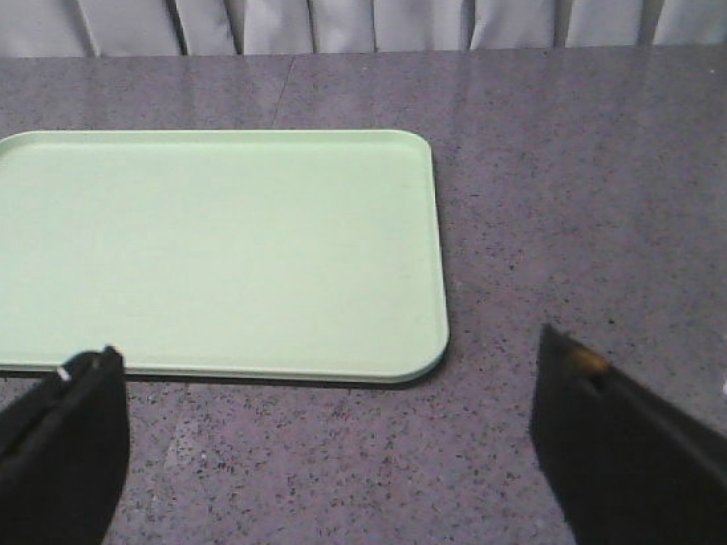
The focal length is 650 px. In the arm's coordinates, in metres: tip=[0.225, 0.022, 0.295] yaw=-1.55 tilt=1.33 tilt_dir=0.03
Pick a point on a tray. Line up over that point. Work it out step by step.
Tray: at (227, 255)
Where the gripper would land: below the image
Gap right in the image: about -0.076 m
Gap up in the image: about 0.268 m
Image right, in the arm's axes = (cos(yaw), sin(yaw)) = (cos(-1.55), sin(-1.55)) = (0.021, -1.000)
Image up, in the arm's axes = (-sin(yaw), cos(yaw)) = (1.000, 0.021)
Move = gap right * image right + gap up * image up = -0.076 * (0.021, -1.000) + 0.268 * (1.000, 0.021) = (0.266, 0.082) m
Goal = tip + move = (0.225, 0.022) + (0.266, 0.082) = (0.491, 0.104) m
Distance to move = sqrt(0.266^2 + 0.082^2) = 0.278 m
Lined up already (within 0.02 m)? 0.278 >= 0.02, so no
